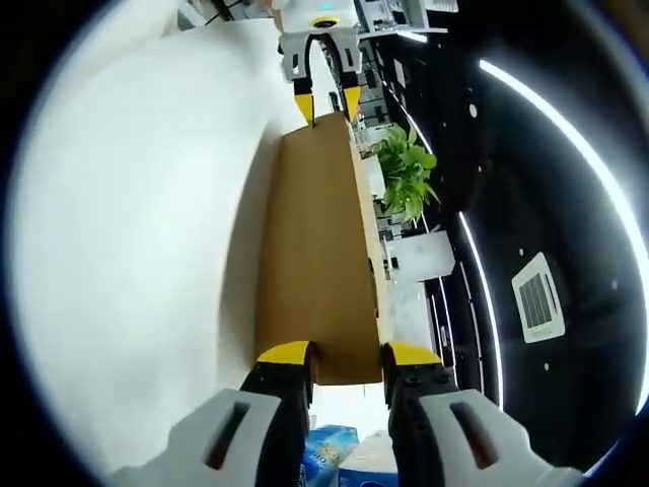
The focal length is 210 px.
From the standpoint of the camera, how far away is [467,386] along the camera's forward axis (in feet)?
13.18

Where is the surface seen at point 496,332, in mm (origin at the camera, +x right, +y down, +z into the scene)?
(2758, 1522, 2847)

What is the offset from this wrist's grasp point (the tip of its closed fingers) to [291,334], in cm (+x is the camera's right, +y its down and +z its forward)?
(-4.4, 0.2, 0.3)

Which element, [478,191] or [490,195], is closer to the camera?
[490,195]

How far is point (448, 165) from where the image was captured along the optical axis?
393.0cm

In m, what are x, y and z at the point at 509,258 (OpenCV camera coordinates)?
(2.470, 0.165, 2.430)

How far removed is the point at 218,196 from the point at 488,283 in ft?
13.69

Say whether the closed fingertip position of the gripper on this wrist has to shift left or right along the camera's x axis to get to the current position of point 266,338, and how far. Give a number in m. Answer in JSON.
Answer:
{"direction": "left", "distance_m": 0.066}

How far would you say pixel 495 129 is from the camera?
2.00m

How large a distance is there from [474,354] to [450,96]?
566.5 centimetres

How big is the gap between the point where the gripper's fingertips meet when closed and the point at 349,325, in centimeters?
1.3

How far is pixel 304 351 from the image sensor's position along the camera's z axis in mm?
97

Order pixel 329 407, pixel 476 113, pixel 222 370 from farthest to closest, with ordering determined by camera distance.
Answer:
pixel 476 113 → pixel 329 407 → pixel 222 370

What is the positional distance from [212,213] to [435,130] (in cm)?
513.2

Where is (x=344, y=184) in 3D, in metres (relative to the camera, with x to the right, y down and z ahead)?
(0.002, -0.053, 0.175)

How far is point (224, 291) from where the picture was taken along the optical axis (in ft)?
0.42

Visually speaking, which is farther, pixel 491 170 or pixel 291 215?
pixel 491 170

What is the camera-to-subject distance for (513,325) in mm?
2326

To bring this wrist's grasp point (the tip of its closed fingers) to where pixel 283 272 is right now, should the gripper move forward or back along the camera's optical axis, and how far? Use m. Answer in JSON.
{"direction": "forward", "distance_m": 0.028}

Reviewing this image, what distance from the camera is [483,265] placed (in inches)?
130.94

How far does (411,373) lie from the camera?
0.242 ft

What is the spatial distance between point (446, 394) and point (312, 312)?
0.10 m

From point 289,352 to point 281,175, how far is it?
0.18 meters

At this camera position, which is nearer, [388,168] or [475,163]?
[388,168]

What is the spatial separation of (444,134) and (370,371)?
4.78 metres

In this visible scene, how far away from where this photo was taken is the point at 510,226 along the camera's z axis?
7.560ft

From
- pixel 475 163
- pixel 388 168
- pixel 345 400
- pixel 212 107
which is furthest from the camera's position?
pixel 475 163
